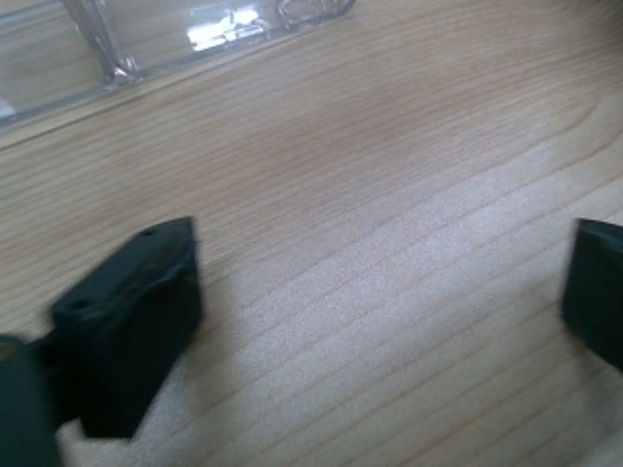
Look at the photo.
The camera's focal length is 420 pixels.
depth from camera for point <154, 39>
0.143 meters

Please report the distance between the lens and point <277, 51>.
0.138 meters

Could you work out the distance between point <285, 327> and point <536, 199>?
0.074 meters

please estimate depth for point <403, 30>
0.140 meters

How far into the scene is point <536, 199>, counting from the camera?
0.110 meters

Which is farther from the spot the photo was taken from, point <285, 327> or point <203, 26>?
point <203, 26>

